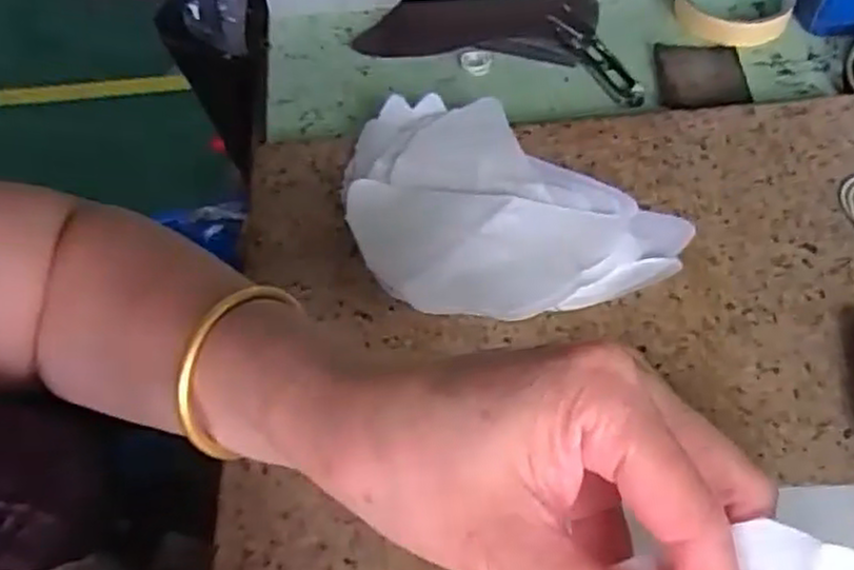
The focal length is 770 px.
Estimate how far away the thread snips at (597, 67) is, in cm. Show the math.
Edges: (553, 15), (638, 108)
Real size: about 9.0 cm
Size in pixels = sqrt((638 - 553)^2 + (108 - 15)^2) = 126 px
Distance = focal length * real size / size in pixels = 770 * 9.0 / 126 = 55.0 cm
